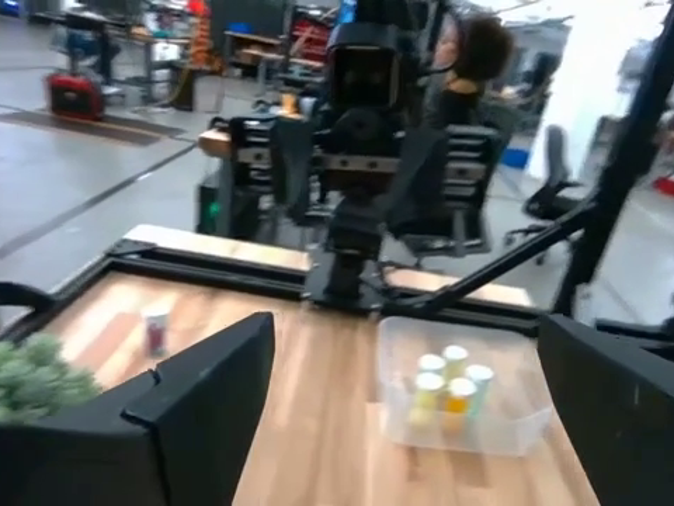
The estimated depth of the spot at (628, 349) from the camera is 0.081 m.
From the viewpoint of this photo, the spot at (84, 231) is 2.677 m away.
Seen from the camera, the spot at (285, 446) lies at a depth of 0.473 m.
From the spot at (125, 30) to the spot at (628, 349) it is 5.717 m.
From the camera's viewpoint, the farther of the spot at (72, 243) and the spot at (346, 174) is the spot at (72, 243).
